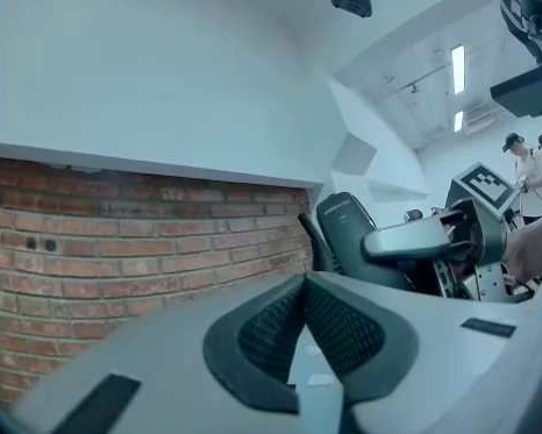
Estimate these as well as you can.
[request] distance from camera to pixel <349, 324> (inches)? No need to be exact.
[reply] 3 in.
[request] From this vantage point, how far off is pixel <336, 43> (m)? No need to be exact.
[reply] 0.78 m.
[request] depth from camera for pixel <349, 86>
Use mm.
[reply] 956 mm.
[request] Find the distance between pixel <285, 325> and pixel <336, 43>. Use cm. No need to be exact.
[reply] 147 cm.
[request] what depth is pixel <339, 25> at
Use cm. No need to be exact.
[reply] 72 cm.
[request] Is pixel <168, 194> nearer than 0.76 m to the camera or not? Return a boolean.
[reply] True
